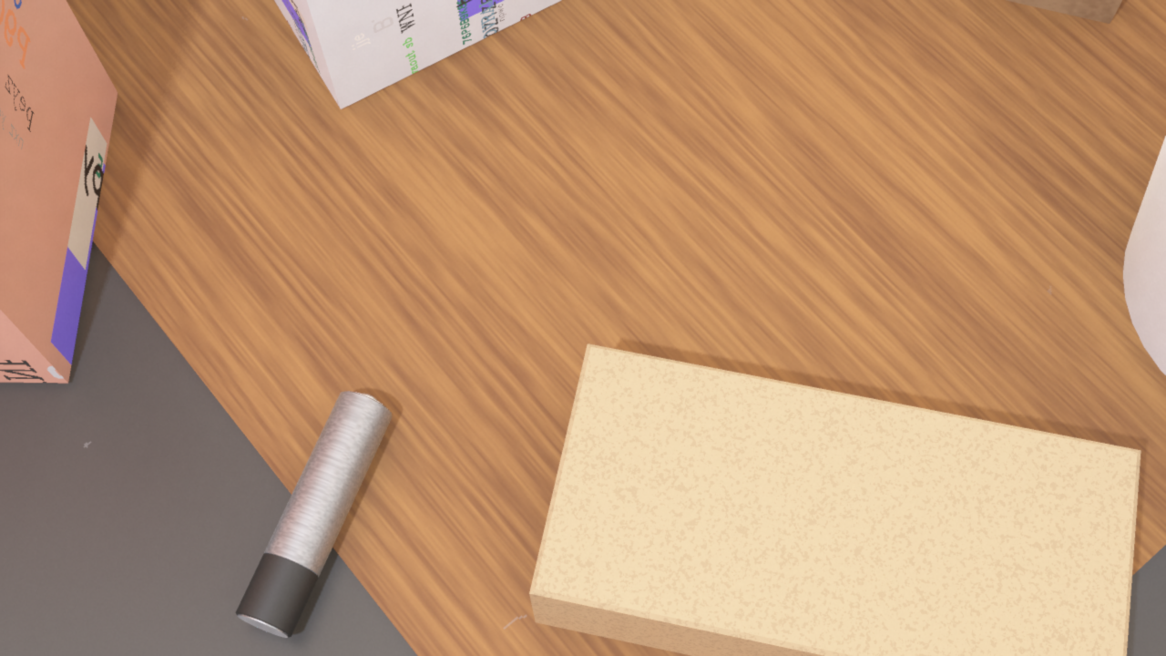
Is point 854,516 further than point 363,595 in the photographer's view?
No

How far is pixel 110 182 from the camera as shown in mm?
297

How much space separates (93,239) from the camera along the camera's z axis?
11.50 inches

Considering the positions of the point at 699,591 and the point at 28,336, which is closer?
the point at 699,591

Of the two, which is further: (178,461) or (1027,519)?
(178,461)

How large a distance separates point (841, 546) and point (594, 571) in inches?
1.60

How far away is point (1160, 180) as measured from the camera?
0.826 ft

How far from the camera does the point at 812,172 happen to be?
0.969 feet

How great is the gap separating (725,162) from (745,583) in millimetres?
94

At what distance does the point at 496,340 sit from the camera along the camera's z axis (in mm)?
282

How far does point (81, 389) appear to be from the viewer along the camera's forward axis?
0.919 feet

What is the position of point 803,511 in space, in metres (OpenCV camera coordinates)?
(0.036, 0.030, 0.243)

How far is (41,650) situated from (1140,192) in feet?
0.737

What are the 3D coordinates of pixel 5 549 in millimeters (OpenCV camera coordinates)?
(-105, 40, 268)

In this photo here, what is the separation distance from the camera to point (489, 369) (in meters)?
0.280

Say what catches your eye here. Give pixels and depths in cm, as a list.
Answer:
- battery (314, 514): 25.8 cm

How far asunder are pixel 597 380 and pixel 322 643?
0.067m

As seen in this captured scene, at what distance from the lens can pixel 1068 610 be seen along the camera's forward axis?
236 millimetres
